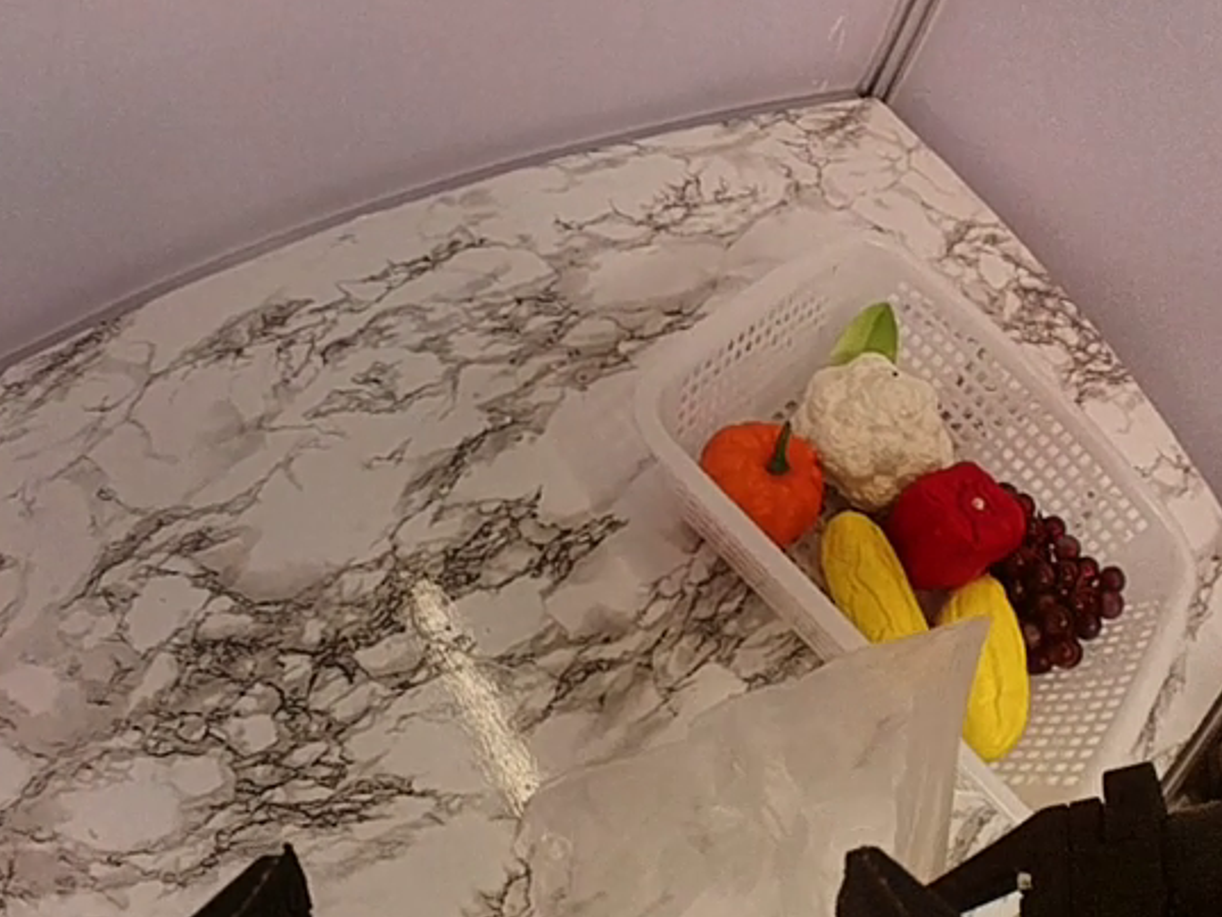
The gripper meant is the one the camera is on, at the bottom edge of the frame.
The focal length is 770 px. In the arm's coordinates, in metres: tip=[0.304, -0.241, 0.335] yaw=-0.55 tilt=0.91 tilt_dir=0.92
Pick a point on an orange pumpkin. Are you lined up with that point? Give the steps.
Orange pumpkin: pixel (763, 467)
Where the gripper would land, going straight down: (497, 873)
Error right in the image ≈ 0.149 m
Error up in the image ≈ 0.222 m
Image right, in the arm's axes = (cos(yaw), sin(yaw)) = (cos(-0.55), sin(-0.55)) = (0.853, -0.523)
Image up, in the arm's axes = (-sin(yaw), cos(yaw)) = (0.523, 0.853)
Move = error right * image right + error up * image up = 0.149 * (0.853, -0.523) + 0.222 * (0.523, 0.853) = (0.243, 0.111) m
Goal = tip + move = (0.304, -0.241) + (0.243, 0.111) = (0.547, -0.130) m
Length of the move = sqrt(0.243^2 + 0.111^2) = 0.267 m
Lined up (within 0.02 m)? 0.267 >= 0.02, so no
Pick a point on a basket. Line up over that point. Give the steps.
Basket: pixel (747, 360)
Where the gripper would land, going straight down: (497, 873)
Error right in the image ≈ 0.149 m
Error up in the image ≈ 0.298 m
Image right, in the arm's axes = (cos(yaw), sin(yaw)) = (cos(-0.55), sin(-0.55)) = (0.853, -0.523)
Image up, in the arm's axes = (-sin(yaw), cos(yaw)) = (0.523, 0.853)
Move = error right * image right + error up * image up = 0.149 * (0.853, -0.523) + 0.298 * (0.523, 0.853) = (0.283, 0.176) m
Goal = tip + move = (0.304, -0.241) + (0.283, 0.176) = (0.587, -0.065) m
Length of the move = sqrt(0.283^2 + 0.176^2) = 0.333 m
Lined up to begin with (within 0.02 m)? 0.333 >= 0.02, so no
